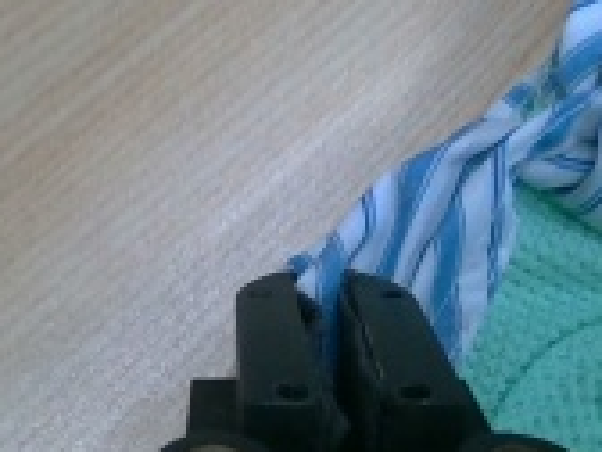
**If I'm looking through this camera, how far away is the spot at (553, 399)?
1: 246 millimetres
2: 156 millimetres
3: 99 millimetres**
3

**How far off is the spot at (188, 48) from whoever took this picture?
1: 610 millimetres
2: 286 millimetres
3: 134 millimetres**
3

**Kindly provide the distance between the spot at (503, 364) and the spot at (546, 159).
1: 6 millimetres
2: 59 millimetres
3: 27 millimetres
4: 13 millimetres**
3

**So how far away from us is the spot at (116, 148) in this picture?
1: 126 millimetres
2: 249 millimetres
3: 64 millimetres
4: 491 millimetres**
1

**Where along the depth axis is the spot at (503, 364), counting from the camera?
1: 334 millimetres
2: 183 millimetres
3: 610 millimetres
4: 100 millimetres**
4

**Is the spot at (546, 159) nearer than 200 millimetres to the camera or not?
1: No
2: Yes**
2

